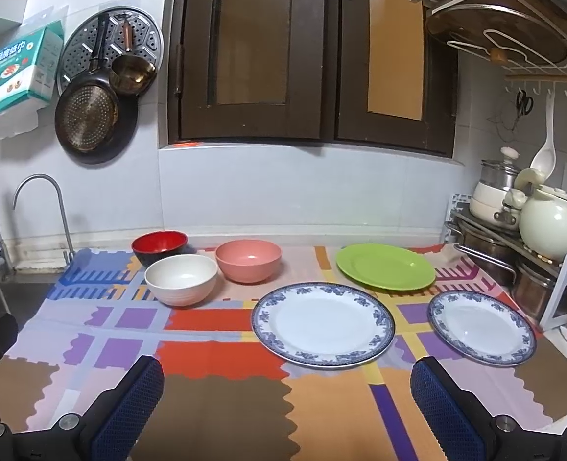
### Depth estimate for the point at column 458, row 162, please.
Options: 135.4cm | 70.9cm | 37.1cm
70.9cm

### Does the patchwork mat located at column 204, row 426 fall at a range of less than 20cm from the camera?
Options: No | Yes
No

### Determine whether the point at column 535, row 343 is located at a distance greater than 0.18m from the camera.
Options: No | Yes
Yes

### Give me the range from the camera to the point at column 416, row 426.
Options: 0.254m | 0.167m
0.254m

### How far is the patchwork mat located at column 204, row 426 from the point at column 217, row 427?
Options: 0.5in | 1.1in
0.5in

